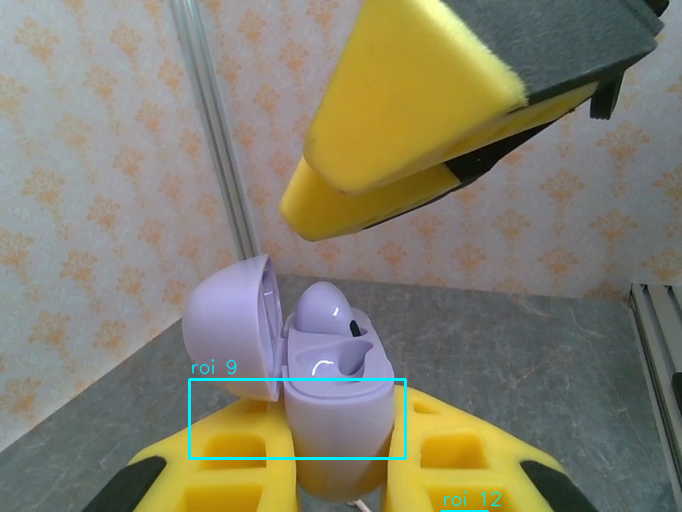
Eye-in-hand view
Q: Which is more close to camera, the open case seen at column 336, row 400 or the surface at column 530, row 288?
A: the open case seen at column 336, row 400
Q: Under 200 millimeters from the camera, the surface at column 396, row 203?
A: yes
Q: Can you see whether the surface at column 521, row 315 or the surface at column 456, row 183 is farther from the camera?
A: the surface at column 521, row 315
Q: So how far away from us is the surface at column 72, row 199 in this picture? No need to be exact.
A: 615 millimeters
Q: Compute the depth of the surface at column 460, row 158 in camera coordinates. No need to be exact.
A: 149 millimeters
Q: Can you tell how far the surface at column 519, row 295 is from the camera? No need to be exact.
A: 660 millimeters
